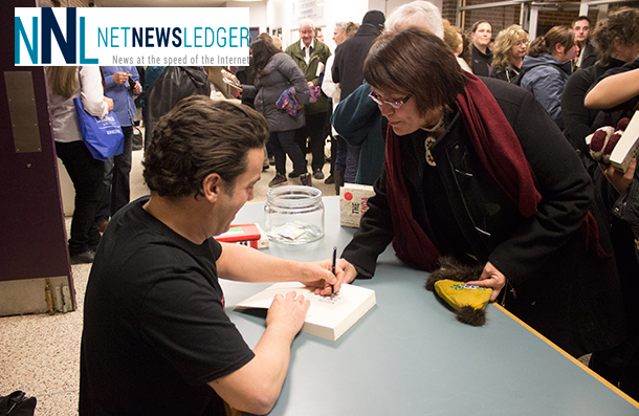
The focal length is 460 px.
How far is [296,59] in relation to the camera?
5.84 metres

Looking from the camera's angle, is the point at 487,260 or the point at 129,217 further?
the point at 487,260

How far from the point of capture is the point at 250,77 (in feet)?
17.1

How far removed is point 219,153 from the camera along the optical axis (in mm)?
892

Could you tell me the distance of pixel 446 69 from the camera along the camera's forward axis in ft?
4.00

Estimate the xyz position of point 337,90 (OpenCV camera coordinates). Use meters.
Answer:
(0.18, -1.15, 4.51)

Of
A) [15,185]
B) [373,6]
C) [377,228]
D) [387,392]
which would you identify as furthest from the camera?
[373,6]

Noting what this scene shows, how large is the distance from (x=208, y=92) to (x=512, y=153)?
3.88 meters

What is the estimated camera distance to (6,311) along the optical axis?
106 inches

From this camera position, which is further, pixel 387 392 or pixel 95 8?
pixel 95 8

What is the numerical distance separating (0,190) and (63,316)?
0.81 metres

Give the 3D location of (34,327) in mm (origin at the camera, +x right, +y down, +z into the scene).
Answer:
(-1620, 678, 2609)

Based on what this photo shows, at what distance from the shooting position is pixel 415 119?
1299 millimetres

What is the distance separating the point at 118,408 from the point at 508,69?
162 inches

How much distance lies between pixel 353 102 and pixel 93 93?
1759mm

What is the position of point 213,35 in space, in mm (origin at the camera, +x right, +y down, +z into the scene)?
(-1077, -1752, 4660)

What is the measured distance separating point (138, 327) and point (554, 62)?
11.4 ft

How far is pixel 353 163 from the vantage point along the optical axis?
4.00m

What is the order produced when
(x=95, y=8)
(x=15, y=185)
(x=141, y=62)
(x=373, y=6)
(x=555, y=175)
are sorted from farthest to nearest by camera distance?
(x=373, y=6) → (x=141, y=62) → (x=95, y=8) → (x=15, y=185) → (x=555, y=175)

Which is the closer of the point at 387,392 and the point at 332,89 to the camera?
the point at 387,392

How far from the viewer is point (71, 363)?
2.29 metres

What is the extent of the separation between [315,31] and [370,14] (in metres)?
2.80

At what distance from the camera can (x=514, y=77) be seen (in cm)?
392
